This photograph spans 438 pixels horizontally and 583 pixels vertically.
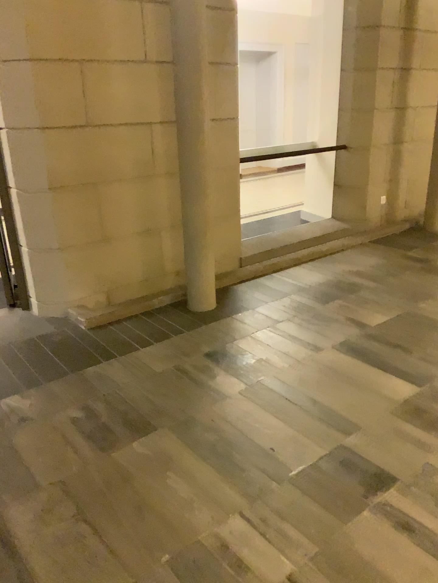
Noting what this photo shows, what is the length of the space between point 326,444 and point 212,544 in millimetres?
722

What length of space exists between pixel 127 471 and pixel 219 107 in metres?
2.94

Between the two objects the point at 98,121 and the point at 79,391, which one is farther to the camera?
the point at 98,121

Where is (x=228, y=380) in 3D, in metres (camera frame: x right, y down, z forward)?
(0.06, 0.53, 2.68)

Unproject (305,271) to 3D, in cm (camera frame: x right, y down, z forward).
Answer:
(79, -13, 433)

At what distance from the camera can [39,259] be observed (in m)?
3.43

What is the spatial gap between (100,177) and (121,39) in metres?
0.93

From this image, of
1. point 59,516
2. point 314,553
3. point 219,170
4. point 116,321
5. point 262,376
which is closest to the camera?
point 314,553

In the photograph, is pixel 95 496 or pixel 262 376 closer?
pixel 95 496

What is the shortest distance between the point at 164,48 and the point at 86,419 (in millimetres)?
2642

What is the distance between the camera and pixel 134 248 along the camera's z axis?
3.77m

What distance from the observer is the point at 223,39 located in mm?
3785

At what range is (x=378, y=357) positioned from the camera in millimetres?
2859

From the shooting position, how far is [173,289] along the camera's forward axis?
390 cm

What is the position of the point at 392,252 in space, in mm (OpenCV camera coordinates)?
(1722, -320, 4773)

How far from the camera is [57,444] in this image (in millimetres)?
2191

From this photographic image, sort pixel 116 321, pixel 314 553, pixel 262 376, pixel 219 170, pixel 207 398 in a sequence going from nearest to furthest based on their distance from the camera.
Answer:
pixel 314 553
pixel 207 398
pixel 262 376
pixel 116 321
pixel 219 170

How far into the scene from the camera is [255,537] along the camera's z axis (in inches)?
67.1

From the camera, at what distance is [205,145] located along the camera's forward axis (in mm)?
3680

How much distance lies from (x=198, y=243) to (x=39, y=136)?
124cm

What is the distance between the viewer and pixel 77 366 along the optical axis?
2848 mm

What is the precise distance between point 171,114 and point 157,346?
5.87 ft

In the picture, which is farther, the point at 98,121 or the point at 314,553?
the point at 98,121
